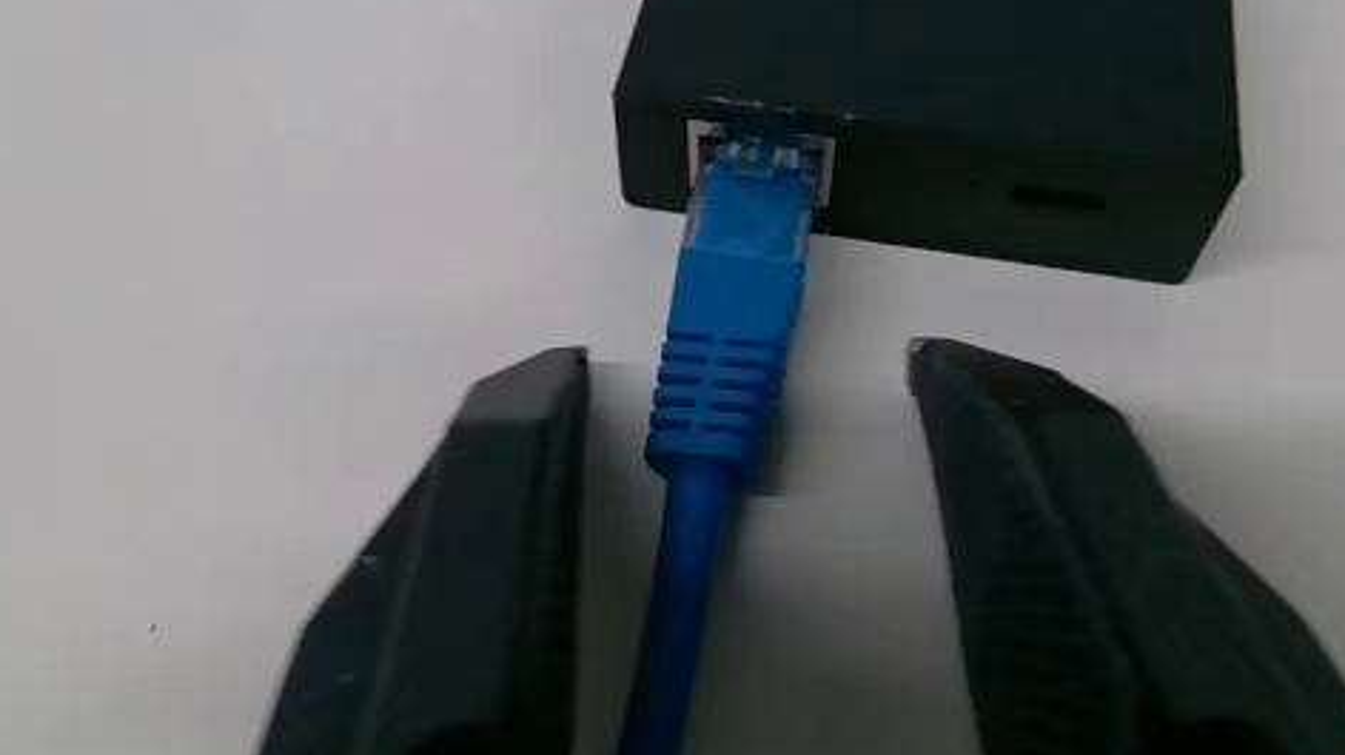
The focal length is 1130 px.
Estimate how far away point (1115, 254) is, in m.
0.108
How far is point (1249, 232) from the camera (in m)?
0.113
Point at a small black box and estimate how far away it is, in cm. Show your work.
Pixel: (981, 4)
Edges: (639, 14), (1233, 64)
Span in the image = sqrt((1233 - 639)^2 + (64 - 14)^2) = 596 px
True span ≈ 5.5 cm
Distance = focal length * true span / span in the image = 1130 * 5.5 / 596 = 10.4 cm
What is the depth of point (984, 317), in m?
0.109
